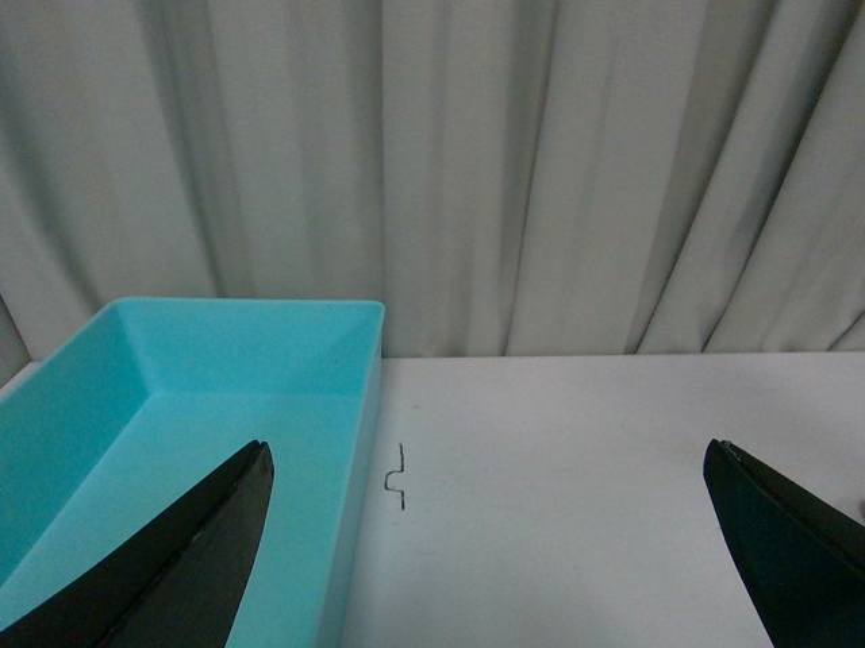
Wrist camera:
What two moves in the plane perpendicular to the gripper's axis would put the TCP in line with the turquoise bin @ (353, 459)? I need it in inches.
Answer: Left: 2.2 inches / down: 6.1 inches.
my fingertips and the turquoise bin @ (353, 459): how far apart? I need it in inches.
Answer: 9.1 inches.
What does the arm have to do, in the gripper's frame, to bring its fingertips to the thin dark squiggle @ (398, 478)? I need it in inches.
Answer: Left: 1.4 inches / down: 9.7 inches / forward: 9.3 inches.
